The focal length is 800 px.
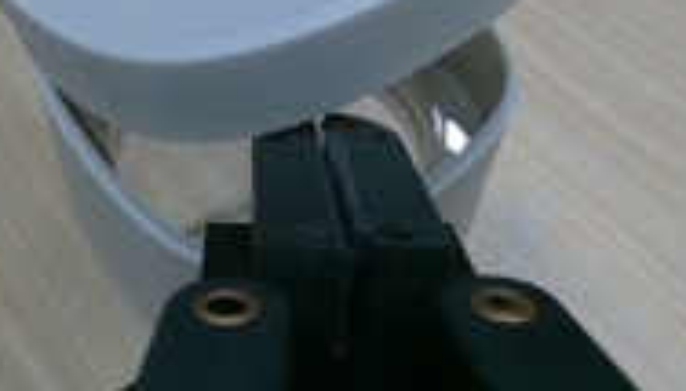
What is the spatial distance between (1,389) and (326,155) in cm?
14.3

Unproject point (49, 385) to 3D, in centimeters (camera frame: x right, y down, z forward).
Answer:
(-7.6, 4.9, 20.3)

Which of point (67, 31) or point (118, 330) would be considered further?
point (118, 330)

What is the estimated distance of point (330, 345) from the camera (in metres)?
0.081

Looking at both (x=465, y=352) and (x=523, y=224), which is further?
(x=523, y=224)

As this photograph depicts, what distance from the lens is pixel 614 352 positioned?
8.79 inches

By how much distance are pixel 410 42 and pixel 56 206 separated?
16.2 cm

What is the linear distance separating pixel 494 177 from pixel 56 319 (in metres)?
0.136

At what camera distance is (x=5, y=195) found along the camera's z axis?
9.14 inches

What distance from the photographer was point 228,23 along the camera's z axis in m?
0.091

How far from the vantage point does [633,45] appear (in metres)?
0.291

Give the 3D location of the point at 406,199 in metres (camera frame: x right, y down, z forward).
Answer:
(0.007, 0.000, 0.087)

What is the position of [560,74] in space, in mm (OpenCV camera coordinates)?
(74, -42, 280)

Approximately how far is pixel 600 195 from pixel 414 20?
0.170 m

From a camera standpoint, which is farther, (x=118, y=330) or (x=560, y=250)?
(x=560, y=250)

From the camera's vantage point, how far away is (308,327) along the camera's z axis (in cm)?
8.0

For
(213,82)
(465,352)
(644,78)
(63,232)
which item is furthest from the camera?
(644,78)

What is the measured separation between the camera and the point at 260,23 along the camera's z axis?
0.091 meters

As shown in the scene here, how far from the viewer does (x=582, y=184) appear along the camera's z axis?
254 mm

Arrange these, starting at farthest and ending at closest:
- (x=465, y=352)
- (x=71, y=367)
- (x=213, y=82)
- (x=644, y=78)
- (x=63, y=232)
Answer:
1. (x=644, y=78)
2. (x=63, y=232)
3. (x=71, y=367)
4. (x=213, y=82)
5. (x=465, y=352)

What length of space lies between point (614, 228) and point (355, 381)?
0.182m

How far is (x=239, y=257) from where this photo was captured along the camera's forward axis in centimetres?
8.7

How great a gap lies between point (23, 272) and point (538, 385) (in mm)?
187
